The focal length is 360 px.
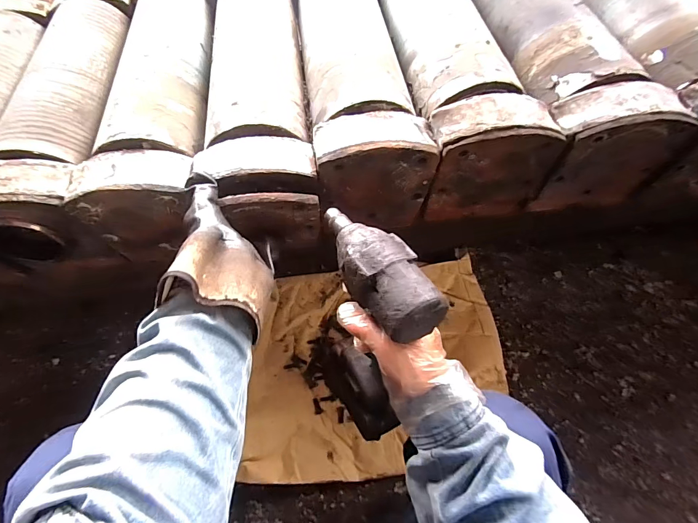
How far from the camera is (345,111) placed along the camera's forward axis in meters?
0.473

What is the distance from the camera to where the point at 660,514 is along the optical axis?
740 mm

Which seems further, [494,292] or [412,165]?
[494,292]

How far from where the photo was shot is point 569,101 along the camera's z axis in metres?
0.494

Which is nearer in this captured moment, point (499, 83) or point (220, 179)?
point (220, 179)

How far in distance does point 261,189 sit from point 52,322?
0.749 meters

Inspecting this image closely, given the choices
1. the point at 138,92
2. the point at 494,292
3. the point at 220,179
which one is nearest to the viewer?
the point at 220,179

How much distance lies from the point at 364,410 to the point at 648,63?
0.654 meters

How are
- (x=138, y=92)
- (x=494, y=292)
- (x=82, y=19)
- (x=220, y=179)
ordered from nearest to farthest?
(x=220, y=179) → (x=138, y=92) → (x=82, y=19) → (x=494, y=292)

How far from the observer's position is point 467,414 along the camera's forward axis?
0.323 m

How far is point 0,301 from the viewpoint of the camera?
2.679ft

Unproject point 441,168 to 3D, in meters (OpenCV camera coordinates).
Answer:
(0.121, -0.125, 0.487)

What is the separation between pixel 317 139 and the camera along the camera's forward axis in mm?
472

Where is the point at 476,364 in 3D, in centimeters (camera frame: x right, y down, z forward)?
(25.8, 20.9, 78.4)

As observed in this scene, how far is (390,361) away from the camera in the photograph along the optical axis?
13.05 inches

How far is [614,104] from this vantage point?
474 millimetres

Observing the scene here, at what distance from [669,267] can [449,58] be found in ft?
2.629

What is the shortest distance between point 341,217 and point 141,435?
0.253 metres

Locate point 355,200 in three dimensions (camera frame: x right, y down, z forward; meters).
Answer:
(0.007, -0.089, 0.511)

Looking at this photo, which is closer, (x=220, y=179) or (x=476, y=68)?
(x=220, y=179)

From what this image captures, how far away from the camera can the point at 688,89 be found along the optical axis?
0.511 metres

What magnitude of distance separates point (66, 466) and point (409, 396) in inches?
9.97

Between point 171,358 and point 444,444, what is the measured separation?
9.29 inches
